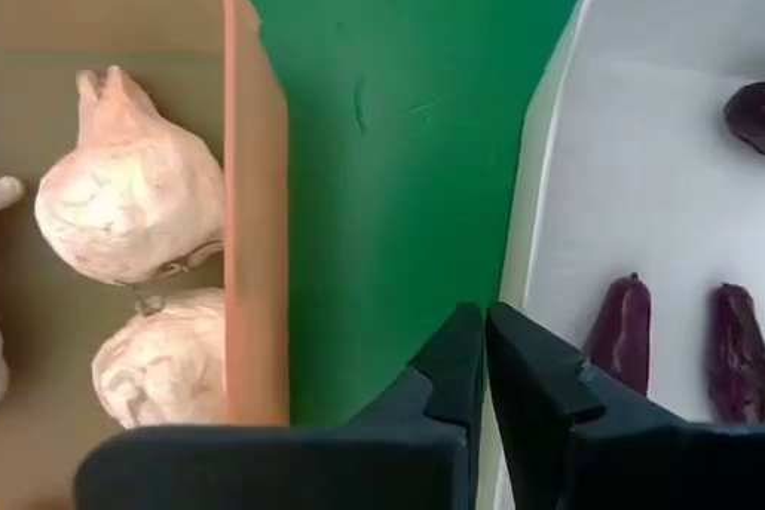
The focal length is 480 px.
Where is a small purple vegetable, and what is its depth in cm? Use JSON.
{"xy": [750, 393], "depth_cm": 14.5}
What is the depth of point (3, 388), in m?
0.147
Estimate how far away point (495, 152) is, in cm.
16.2
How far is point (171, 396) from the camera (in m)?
0.118
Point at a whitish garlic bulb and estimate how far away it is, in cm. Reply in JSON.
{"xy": [129, 197], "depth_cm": 11.5}
